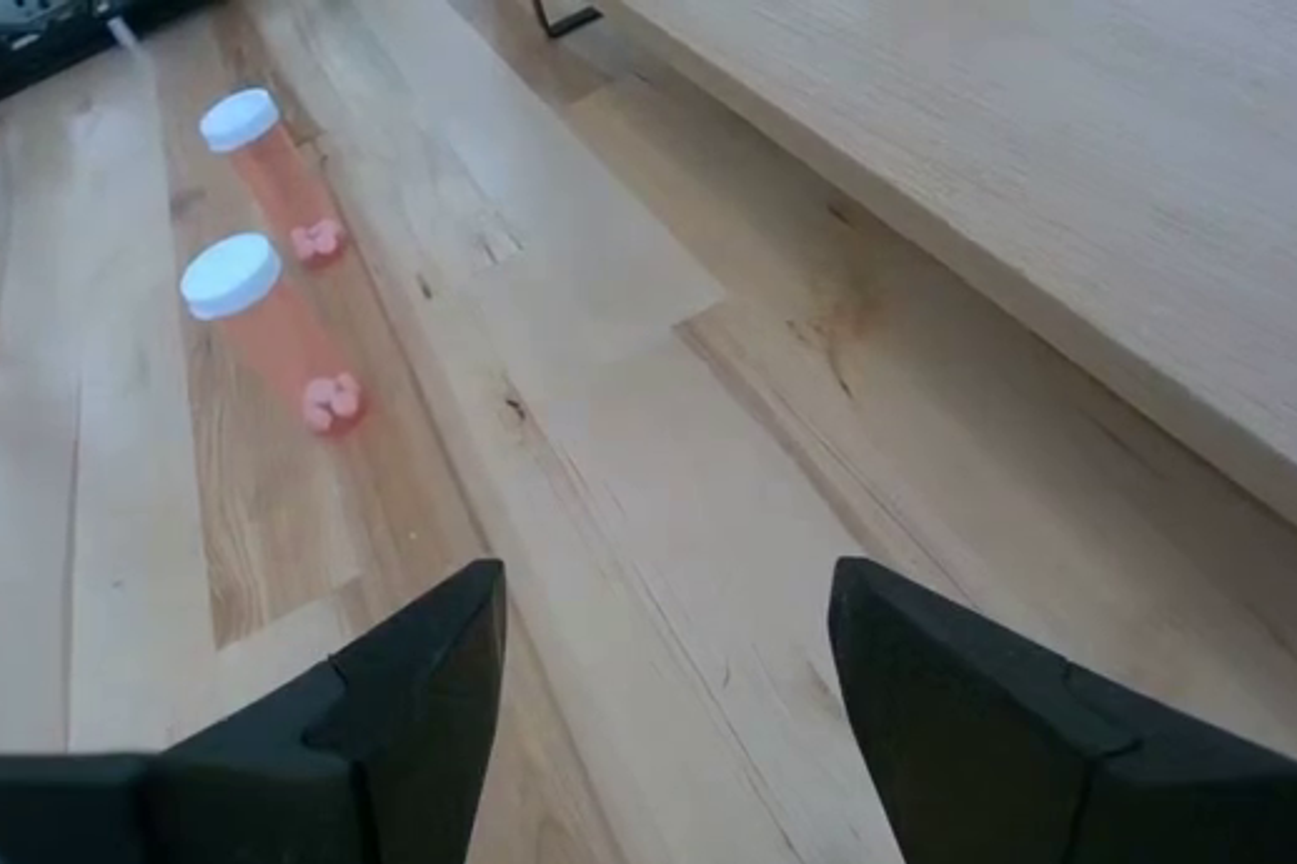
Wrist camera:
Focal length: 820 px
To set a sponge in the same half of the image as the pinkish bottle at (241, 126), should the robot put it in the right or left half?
left
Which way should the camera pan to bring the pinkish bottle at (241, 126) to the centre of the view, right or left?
left
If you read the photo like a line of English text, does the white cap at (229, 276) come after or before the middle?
before
